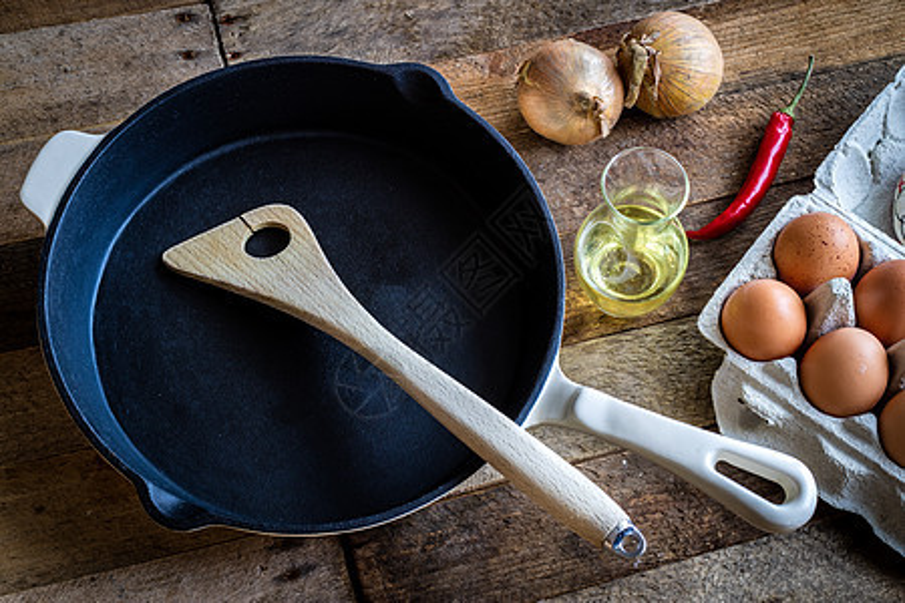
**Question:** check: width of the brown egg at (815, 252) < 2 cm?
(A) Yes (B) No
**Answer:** B

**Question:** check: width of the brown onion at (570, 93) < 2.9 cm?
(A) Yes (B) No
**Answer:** B

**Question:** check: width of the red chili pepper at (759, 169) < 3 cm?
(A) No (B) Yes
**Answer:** B

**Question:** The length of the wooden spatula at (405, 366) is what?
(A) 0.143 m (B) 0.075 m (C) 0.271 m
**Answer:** C

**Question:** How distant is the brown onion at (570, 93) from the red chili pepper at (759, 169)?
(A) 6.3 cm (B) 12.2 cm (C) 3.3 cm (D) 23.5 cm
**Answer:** B

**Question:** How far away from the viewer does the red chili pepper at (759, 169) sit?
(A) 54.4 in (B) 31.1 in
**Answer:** B

